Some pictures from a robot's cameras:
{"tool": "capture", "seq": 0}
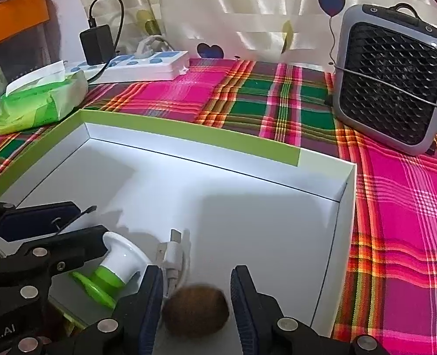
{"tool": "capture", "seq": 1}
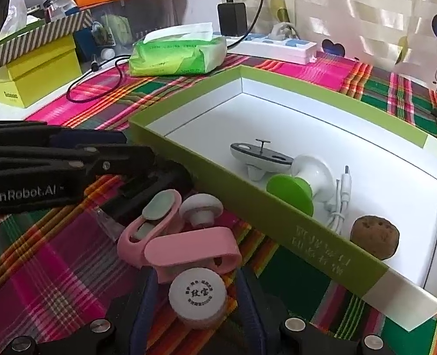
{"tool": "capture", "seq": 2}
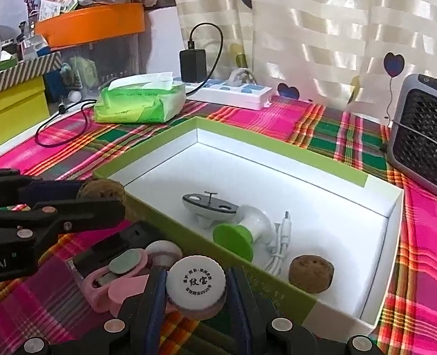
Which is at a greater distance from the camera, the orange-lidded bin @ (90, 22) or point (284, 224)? The orange-lidded bin @ (90, 22).
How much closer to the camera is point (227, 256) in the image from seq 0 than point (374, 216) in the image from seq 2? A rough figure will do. 0.07 metres.
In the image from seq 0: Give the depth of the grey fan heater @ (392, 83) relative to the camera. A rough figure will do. Approximately 0.20 metres.
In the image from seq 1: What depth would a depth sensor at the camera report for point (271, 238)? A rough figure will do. Approximately 0.15 metres.
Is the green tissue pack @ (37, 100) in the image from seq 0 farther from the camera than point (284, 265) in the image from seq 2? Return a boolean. True
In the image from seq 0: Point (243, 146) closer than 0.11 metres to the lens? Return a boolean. False
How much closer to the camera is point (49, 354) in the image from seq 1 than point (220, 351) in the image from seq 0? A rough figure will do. 0.05 metres.
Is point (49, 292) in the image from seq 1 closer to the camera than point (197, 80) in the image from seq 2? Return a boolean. True
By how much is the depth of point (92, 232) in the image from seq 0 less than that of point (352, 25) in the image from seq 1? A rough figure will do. 0.25 metres.
